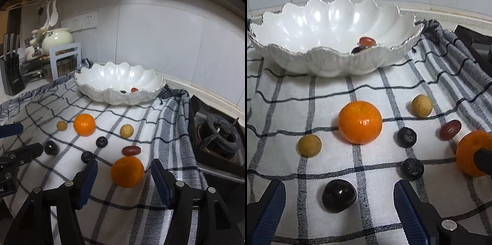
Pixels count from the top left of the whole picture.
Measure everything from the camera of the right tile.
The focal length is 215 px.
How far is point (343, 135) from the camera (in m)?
0.217
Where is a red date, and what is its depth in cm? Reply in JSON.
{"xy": [450, 130], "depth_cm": 21.6}
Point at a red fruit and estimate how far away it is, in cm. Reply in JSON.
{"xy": [367, 41], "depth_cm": 35.6}
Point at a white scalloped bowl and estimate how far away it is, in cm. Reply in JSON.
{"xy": [335, 61], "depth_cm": 24.6}
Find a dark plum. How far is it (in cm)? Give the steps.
Position in the image: (338, 198)
Edges: (322, 203), (354, 187)
Span in pixels = sqrt((354 - 322)**2 + (203 - 187)**2) = 36 px
Physical span ~ 2.9 cm
Depth = focal length * physical span / span in pixels = 215 * 2.9 / 36 = 17.3 cm
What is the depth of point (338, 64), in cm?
25.2
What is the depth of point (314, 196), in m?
0.182
